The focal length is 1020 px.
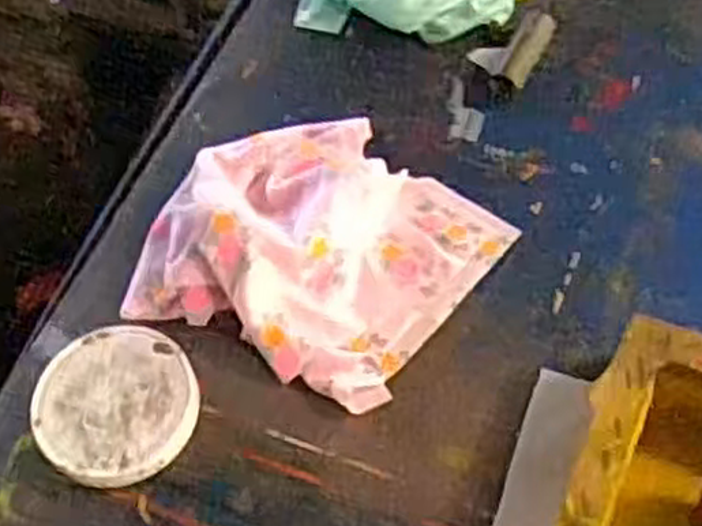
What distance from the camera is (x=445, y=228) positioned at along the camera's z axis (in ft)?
2.12

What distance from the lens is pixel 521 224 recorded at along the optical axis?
647mm

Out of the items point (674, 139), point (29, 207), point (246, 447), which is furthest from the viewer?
point (29, 207)

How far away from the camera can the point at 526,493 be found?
1.788 feet

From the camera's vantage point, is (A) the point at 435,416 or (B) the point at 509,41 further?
(B) the point at 509,41

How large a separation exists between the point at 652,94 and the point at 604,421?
0.28 m

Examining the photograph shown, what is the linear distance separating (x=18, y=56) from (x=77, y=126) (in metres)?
0.20

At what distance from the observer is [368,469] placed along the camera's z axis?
1.831ft

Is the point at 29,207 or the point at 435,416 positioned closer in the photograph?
the point at 435,416

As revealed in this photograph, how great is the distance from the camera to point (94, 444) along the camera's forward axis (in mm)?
562

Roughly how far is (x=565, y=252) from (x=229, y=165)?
0.743 ft

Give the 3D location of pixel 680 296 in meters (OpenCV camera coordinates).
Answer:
(0.194, 0.020, 0.607)

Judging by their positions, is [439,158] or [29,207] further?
[29,207]

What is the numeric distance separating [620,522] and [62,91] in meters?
2.02

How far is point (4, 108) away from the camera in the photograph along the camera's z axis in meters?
2.22

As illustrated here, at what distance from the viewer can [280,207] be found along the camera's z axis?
2.162 feet

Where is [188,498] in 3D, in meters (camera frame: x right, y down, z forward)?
(-0.089, 0.130, 0.558)

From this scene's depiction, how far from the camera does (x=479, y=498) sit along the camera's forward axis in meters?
0.55

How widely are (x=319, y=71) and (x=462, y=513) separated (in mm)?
348

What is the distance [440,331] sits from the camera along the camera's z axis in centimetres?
60.4

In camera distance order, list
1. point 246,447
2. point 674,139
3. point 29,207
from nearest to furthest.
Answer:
point 246,447 → point 674,139 → point 29,207

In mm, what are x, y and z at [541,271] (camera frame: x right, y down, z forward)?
(116, 5, 623)

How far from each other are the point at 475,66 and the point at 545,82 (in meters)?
0.05
